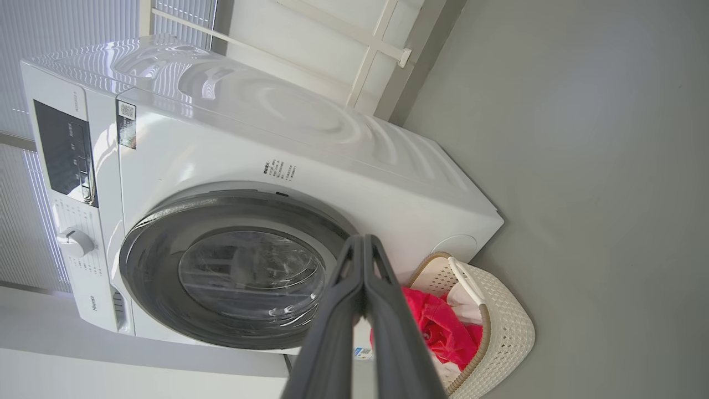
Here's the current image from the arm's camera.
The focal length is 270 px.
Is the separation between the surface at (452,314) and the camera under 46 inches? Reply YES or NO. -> YES
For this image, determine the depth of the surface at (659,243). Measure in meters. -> 0.350 meters
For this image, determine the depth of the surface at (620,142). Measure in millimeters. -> 423 millimeters
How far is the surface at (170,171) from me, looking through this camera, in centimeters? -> 43.1 centimeters
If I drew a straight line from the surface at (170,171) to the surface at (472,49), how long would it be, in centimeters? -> 95.0 centimeters
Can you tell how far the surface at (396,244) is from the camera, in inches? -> 22.7 inches
